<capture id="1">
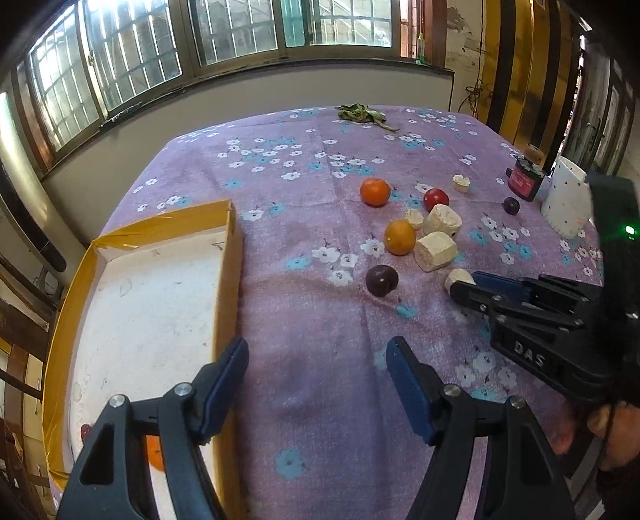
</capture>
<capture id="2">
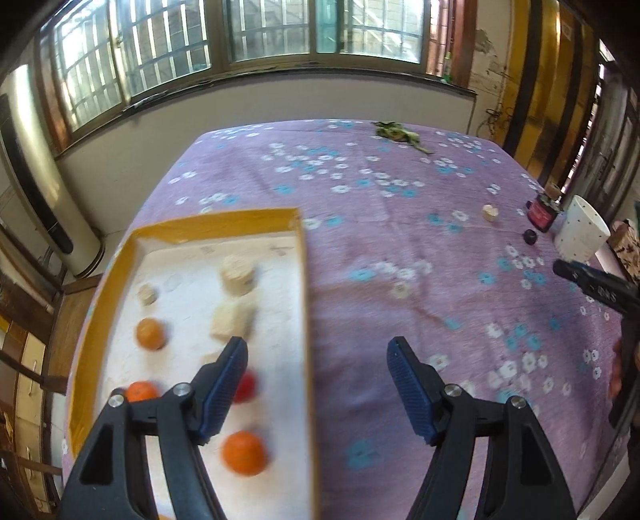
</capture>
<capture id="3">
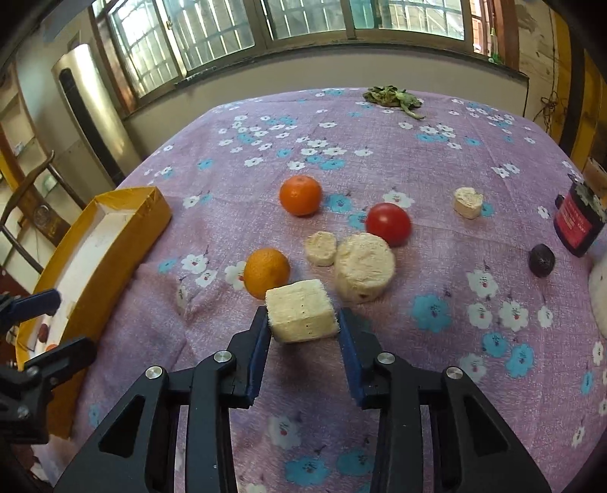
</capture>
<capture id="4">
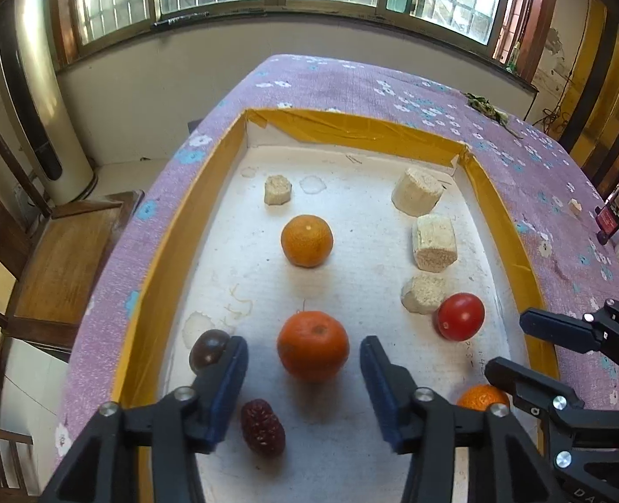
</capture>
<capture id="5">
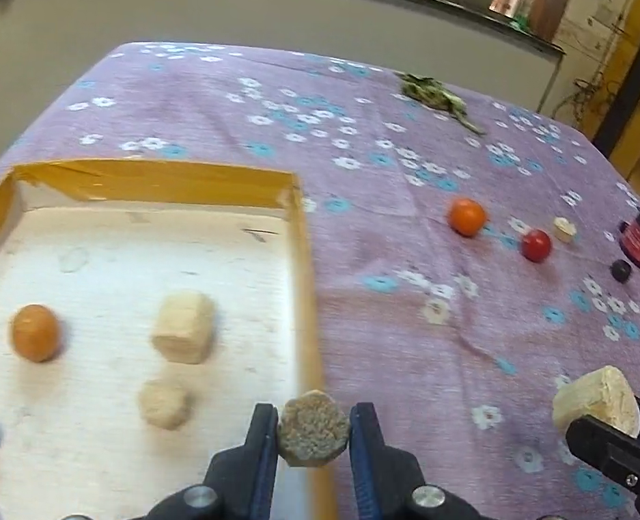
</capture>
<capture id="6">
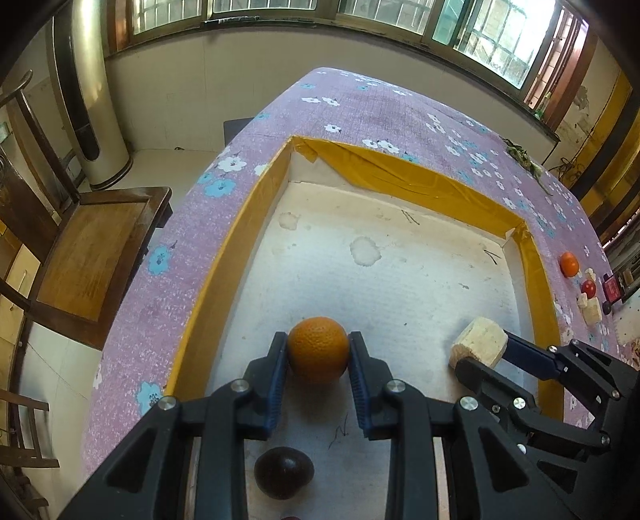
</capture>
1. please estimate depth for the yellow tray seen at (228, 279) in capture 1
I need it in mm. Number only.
189
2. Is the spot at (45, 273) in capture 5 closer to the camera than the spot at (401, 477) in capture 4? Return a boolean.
False
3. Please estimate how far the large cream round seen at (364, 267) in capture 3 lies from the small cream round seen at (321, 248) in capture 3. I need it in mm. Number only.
37
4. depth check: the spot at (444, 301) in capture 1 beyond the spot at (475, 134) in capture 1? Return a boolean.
False
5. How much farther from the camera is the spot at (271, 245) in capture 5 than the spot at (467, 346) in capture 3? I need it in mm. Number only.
197
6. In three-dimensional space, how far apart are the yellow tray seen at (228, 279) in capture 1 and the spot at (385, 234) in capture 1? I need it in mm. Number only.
149
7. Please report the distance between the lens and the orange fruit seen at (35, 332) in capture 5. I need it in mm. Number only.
186
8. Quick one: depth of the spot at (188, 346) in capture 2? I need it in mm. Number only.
206
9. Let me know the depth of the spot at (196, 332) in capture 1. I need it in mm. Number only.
195
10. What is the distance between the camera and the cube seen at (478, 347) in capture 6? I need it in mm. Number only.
117
